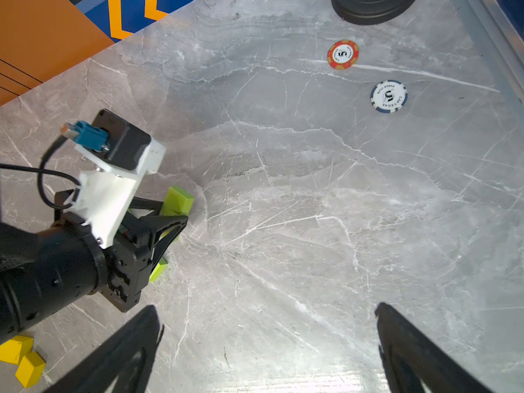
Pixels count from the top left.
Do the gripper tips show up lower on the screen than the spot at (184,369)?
no
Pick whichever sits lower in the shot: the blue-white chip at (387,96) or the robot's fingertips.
the robot's fingertips
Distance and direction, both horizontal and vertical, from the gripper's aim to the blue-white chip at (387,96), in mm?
145 to the right; 65 up
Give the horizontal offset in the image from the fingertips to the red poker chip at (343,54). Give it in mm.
99 to the right
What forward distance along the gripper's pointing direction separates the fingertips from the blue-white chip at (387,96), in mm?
229
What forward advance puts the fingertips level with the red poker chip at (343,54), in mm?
282
